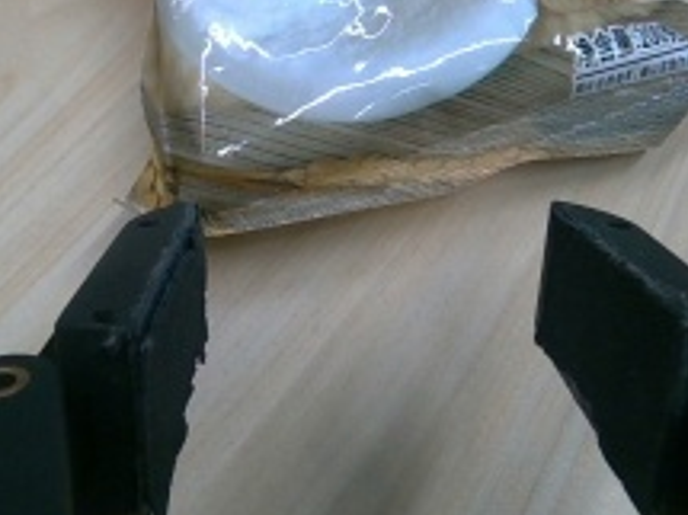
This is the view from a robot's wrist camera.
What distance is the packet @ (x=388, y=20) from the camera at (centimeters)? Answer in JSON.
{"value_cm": 14.7}

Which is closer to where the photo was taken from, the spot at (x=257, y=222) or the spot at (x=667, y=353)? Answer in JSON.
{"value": "spot at (x=667, y=353)"}

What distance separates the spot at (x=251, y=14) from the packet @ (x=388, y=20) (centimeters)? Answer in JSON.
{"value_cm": 3.0}

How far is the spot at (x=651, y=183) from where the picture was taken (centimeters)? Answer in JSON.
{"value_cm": 16.7}

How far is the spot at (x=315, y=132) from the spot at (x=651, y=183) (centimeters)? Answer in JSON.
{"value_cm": 8.3}

